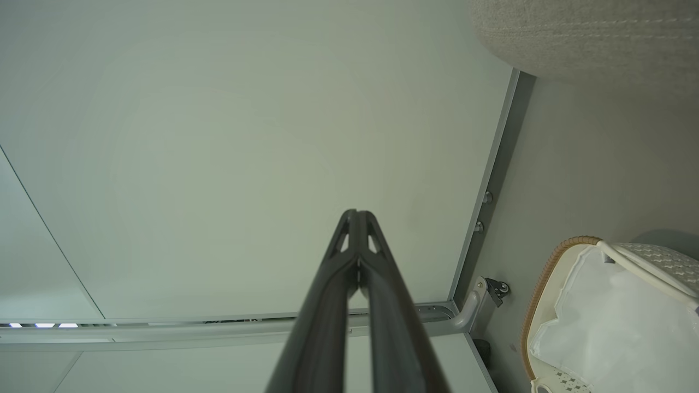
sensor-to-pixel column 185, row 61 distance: 20.4 inches
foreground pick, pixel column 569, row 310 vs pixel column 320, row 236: pixel column 569, row 310
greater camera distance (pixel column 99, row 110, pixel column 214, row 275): pixel column 214, row 275
